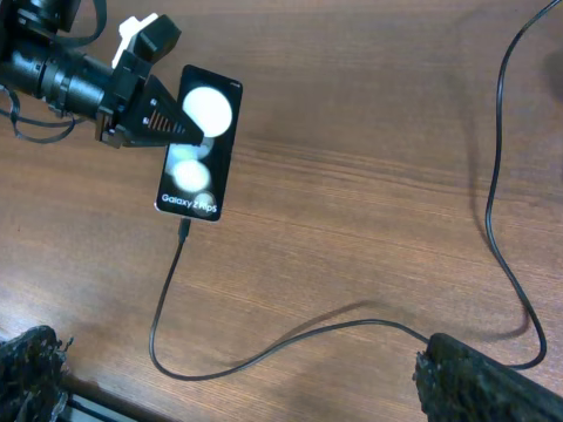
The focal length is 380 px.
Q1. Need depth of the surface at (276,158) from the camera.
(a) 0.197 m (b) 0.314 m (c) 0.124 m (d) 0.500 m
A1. d

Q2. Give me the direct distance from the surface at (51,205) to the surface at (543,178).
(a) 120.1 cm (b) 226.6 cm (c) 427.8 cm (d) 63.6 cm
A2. d

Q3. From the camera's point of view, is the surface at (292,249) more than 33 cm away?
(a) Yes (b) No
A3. a

